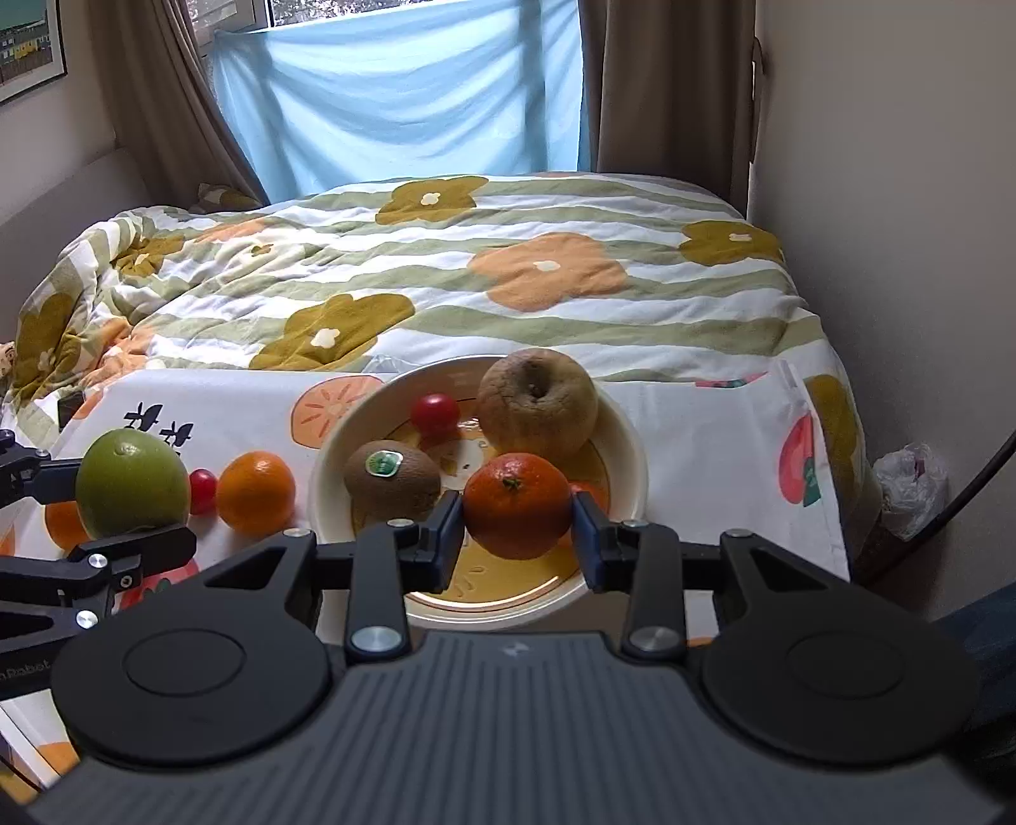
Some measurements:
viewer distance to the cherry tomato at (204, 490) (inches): 11.1
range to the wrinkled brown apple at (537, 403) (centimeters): 26.6
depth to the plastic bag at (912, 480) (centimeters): 53.3
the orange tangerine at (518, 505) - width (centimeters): 3.0
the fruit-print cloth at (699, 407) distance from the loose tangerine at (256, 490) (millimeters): 313
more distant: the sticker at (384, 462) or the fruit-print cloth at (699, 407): fruit-print cloth
